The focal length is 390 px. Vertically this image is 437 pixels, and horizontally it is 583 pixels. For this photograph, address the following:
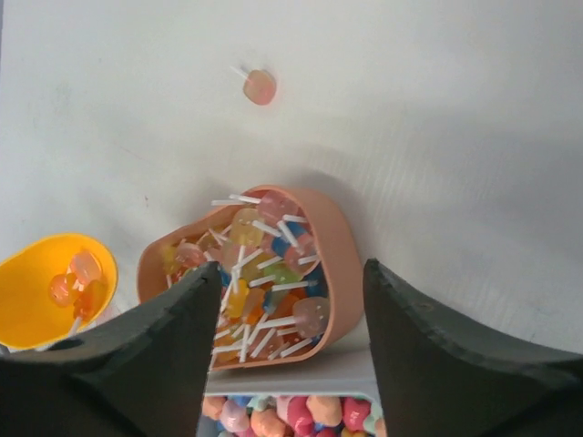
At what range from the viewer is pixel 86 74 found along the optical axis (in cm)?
45.4

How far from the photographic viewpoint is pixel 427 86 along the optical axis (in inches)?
8.16

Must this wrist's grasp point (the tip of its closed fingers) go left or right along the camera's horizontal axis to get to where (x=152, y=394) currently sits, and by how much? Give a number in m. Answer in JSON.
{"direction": "left", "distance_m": 0.027}

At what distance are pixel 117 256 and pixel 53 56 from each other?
11.55 inches

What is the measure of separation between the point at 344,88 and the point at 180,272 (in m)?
0.186

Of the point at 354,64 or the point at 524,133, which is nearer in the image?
the point at 524,133

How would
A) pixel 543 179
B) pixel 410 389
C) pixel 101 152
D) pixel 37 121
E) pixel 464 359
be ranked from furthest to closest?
pixel 37 121, pixel 101 152, pixel 543 179, pixel 410 389, pixel 464 359

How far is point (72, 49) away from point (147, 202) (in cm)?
24.4

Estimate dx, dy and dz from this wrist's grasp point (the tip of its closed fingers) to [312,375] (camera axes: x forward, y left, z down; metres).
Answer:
(0.058, -0.011, 0.064)

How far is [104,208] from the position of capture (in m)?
0.442

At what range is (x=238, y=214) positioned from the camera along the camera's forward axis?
0.230m

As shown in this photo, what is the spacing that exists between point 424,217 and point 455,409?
0.518 ft

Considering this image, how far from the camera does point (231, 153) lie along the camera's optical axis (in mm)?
306

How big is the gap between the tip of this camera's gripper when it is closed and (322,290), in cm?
6.9

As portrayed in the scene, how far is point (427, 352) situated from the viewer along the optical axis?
77 millimetres

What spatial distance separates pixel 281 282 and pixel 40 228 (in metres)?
0.504

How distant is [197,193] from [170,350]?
0.259 meters

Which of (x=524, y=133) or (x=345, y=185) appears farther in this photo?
(x=345, y=185)

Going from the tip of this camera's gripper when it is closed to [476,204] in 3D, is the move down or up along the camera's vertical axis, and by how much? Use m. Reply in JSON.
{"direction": "up", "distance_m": 0.026}

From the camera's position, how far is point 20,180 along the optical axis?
61.3 centimetres

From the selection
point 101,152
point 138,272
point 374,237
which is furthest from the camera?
point 101,152

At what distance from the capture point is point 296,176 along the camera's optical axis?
26.6cm

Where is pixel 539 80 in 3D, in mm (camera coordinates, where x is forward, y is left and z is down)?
(176, -112, -62)

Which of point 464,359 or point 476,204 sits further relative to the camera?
point 476,204

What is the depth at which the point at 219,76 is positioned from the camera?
1.015 ft

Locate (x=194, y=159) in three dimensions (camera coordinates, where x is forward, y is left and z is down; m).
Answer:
(0.335, 0.082, -0.050)

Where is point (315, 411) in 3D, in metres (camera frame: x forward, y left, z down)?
(0.233, -0.014, 0.116)
